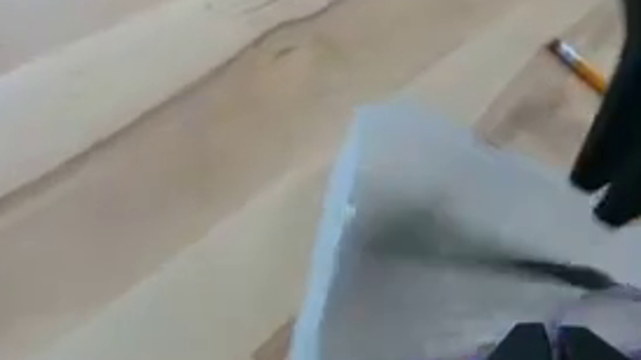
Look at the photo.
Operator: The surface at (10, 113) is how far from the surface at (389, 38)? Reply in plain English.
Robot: They're about 18.6 cm apart.
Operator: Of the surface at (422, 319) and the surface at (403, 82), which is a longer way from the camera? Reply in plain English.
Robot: The surface at (403, 82) lies farther out.
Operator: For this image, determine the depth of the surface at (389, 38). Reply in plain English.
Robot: Somewhere near 40.4 cm.
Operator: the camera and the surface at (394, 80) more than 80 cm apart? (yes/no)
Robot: No.
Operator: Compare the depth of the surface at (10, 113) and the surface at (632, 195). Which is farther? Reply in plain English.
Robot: I'd go with the surface at (10, 113).
